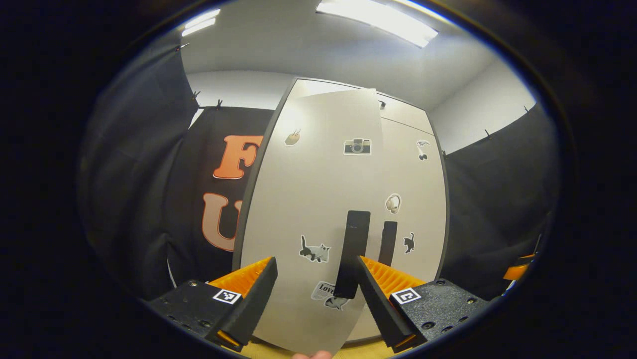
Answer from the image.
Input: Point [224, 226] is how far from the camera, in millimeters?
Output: 642 mm
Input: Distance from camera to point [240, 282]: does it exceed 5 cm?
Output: yes
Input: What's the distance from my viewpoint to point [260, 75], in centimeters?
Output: 105 cm
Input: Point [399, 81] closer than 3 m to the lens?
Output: yes
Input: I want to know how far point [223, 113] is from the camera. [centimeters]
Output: 77 cm
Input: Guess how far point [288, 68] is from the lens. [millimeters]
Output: 1142 mm
